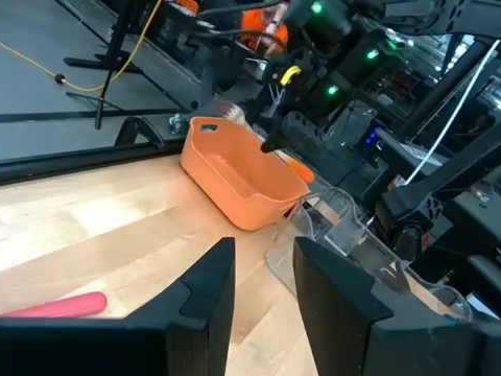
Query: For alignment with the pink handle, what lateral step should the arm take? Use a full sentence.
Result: I need to move sideways to line up with the pink handle, and the move is 14.0 centimetres left.
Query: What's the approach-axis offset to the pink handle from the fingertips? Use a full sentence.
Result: The pink handle lies ahead of the gripper tips, along the gripper axis, by 15.1 centimetres.
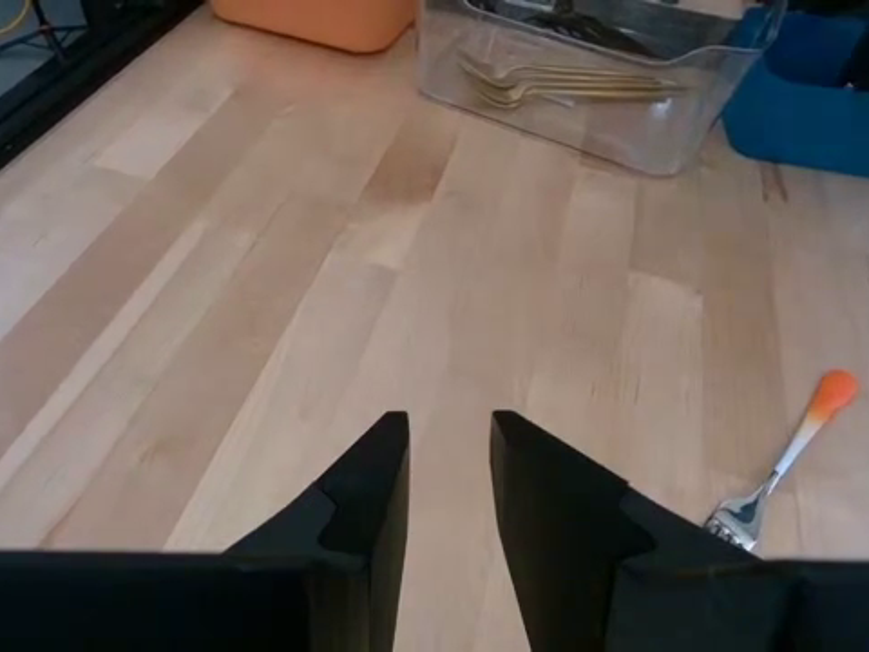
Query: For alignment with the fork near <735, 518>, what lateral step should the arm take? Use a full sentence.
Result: I need to move sideways to line up with the fork near <735, 518>, and the move is 15.5 centimetres right.
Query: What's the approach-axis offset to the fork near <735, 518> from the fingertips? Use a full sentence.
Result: The fork near <735, 518> lies ahead of the gripper tips, along the gripper axis, by 13.7 centimetres.
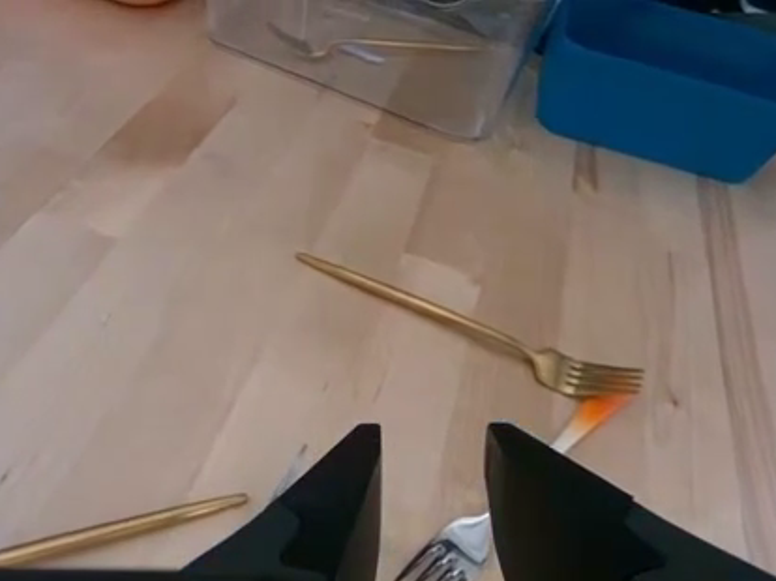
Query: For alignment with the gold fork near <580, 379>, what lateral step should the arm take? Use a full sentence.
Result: I need to move sideways to line up with the gold fork near <580, 379>, and the move is 9.3 centimetres right.
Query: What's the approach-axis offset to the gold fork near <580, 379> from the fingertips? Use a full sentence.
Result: The gold fork near <580, 379> lies ahead of the gripper tips, along the gripper axis, by 18.4 centimetres.
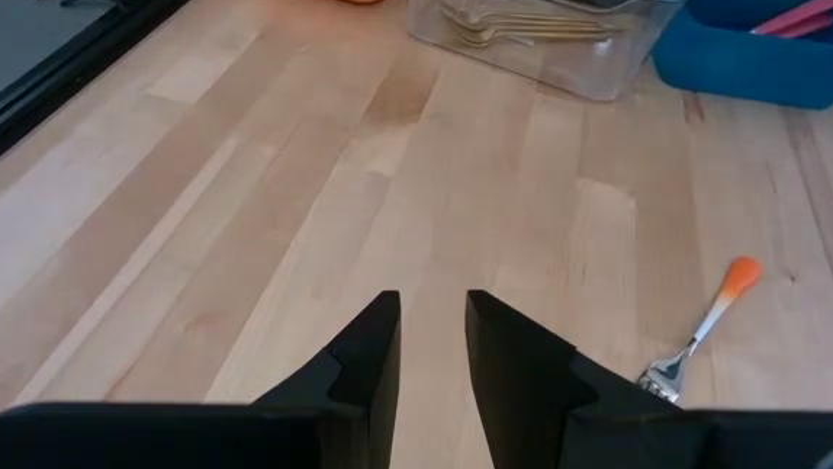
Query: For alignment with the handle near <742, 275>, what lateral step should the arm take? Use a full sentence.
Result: I need to move sideways to line up with the handle near <742, 275>, and the move is 24.1 centimetres right.
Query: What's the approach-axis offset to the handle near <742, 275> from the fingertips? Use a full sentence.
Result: The handle near <742, 275> lies ahead of the gripper tips, along the gripper axis, by 20.2 centimetres.
